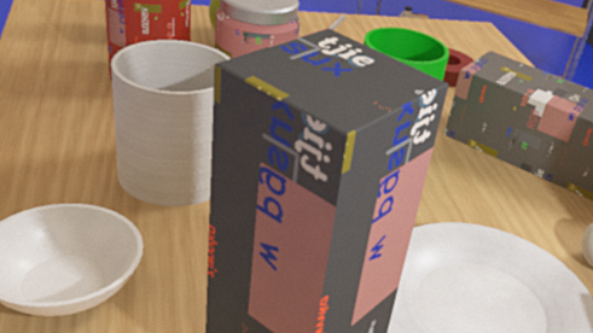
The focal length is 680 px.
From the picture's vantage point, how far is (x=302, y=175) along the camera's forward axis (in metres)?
0.280

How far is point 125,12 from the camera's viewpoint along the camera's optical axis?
2.044 ft

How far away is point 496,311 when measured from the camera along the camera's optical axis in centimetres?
45.8

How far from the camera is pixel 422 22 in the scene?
0.916 metres

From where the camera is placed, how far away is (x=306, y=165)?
276 mm

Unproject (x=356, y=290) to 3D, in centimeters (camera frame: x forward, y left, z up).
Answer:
(32.7, -2.9, -6.0)

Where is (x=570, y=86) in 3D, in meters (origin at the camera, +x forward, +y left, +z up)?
(0.622, -0.259, 0.077)

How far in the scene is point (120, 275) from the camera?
0.449m

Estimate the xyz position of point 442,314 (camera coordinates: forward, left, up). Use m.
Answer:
(0.452, -0.099, -0.100)

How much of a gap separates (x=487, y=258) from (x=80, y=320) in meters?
0.282

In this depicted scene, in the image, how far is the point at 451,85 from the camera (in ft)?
2.480

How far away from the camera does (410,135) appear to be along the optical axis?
0.967ft

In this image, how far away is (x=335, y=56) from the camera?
31.1 cm
